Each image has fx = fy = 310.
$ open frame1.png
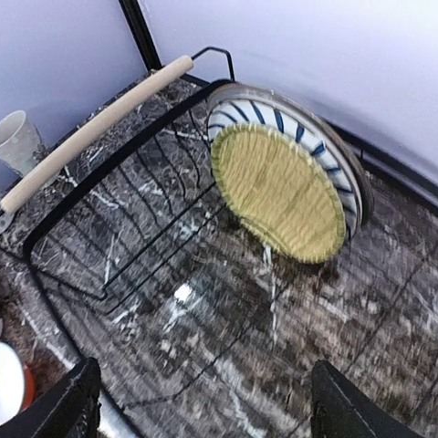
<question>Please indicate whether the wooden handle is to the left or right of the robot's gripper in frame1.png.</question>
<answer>left</answer>
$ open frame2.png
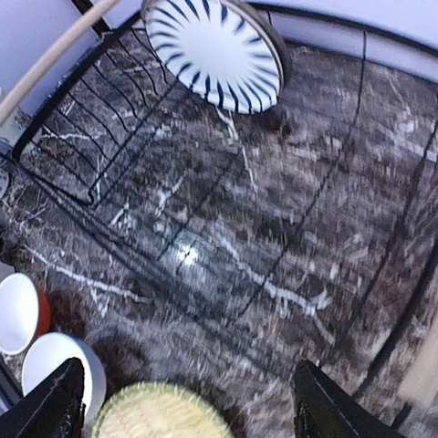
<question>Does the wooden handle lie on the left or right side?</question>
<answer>left</answer>
